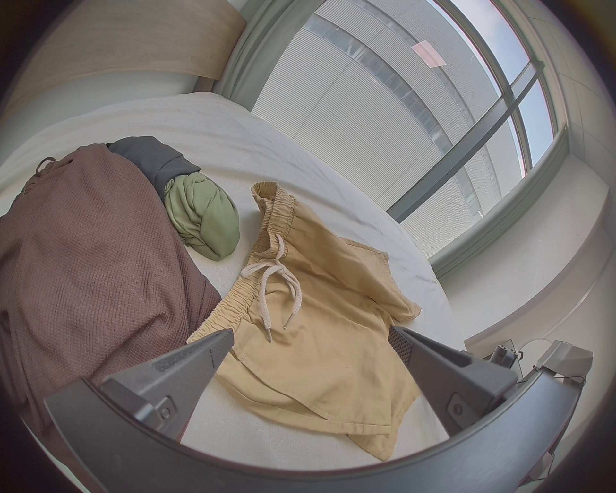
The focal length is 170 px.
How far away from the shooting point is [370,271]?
0.851ft

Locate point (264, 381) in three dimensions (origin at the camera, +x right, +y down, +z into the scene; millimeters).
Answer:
(-44, 136, 136)

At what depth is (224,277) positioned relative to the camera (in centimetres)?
19.3

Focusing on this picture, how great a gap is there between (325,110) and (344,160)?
0.396m

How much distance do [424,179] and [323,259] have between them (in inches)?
55.28

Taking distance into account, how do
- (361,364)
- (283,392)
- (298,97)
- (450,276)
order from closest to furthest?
(283,392) < (361,364) < (298,97) < (450,276)

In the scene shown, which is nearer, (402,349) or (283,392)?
(402,349)

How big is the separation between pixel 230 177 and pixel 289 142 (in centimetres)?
61.1

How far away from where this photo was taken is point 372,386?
0.629ft

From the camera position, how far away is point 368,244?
0.530m

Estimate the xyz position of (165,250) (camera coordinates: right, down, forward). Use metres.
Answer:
(-0.144, 0.004, 0.136)

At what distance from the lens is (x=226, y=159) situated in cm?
33.4

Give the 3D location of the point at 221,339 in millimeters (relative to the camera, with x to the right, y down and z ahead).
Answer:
(-45, 49, 74)

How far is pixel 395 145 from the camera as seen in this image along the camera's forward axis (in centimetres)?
105.3

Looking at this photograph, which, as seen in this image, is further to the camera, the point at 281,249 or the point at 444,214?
the point at 444,214

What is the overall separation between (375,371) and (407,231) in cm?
147.3

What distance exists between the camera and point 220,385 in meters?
0.120

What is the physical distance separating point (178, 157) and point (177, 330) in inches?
9.42

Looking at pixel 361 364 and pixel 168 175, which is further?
pixel 361 364

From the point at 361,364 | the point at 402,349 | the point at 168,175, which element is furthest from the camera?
the point at 361,364

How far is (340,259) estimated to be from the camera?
24.2cm

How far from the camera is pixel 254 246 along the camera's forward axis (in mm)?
235

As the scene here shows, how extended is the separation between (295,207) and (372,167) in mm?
1209
